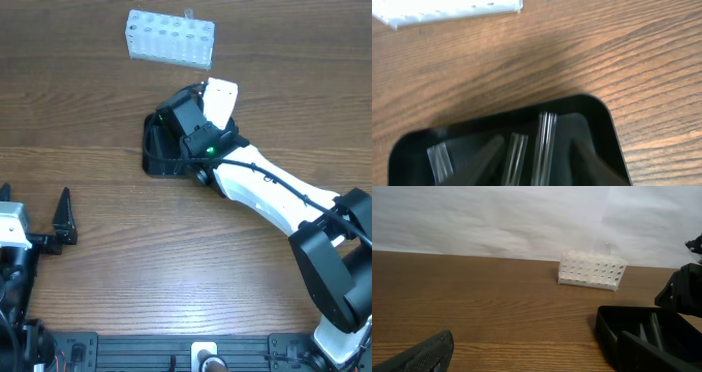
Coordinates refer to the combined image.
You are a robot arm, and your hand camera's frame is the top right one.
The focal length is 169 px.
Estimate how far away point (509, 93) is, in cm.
18.8
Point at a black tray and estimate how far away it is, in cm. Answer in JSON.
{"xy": [606, 124], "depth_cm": 13.9}
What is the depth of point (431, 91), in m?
0.20
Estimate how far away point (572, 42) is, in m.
0.20
